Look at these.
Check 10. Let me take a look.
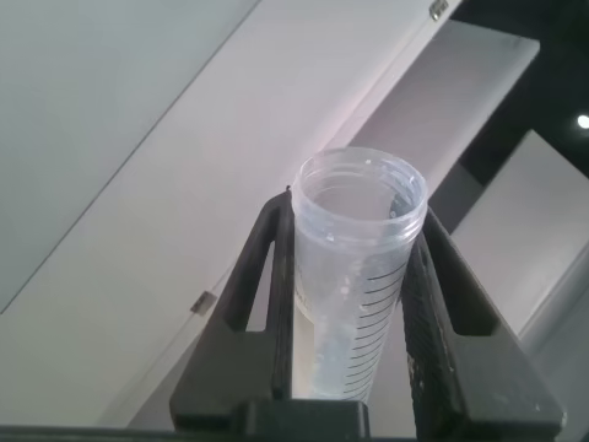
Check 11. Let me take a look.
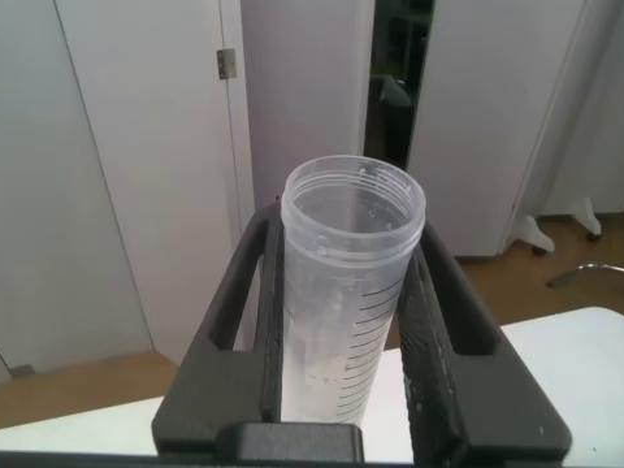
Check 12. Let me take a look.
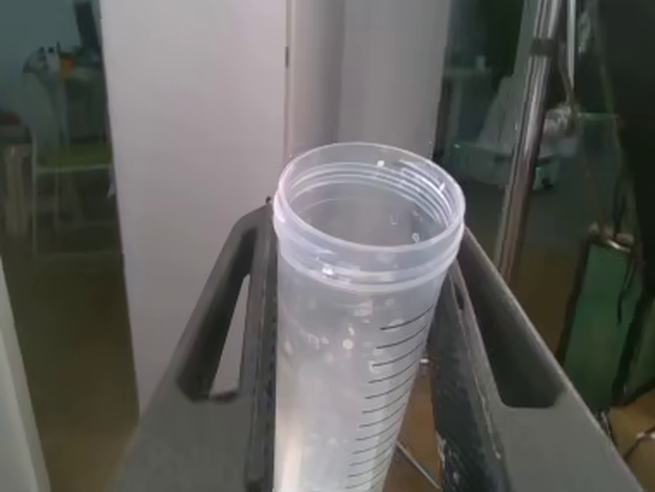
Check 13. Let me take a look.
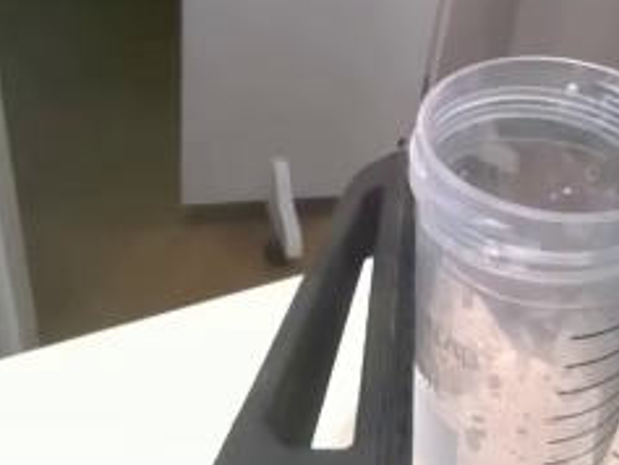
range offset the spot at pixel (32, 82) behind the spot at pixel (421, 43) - 0.497 m
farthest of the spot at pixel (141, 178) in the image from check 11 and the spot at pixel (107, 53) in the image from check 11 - the spot at pixel (141, 178) in the image from check 11
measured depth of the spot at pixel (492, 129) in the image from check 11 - 1.319 m
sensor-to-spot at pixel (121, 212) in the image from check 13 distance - 1.553 m
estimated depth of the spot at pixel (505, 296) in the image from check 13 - 0.100 m
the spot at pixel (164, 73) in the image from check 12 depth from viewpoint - 1.133 m
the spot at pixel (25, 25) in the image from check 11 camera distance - 0.769 m
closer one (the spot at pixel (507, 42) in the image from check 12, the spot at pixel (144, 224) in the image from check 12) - the spot at pixel (144, 224) in the image from check 12
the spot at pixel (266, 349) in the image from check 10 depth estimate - 0.074 m
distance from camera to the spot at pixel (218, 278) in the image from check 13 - 1.438 m
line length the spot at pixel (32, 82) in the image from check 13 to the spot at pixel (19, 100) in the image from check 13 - 0.077 m
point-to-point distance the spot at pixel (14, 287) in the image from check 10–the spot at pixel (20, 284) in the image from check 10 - 0.015 m
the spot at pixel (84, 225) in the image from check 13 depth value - 1.517 m
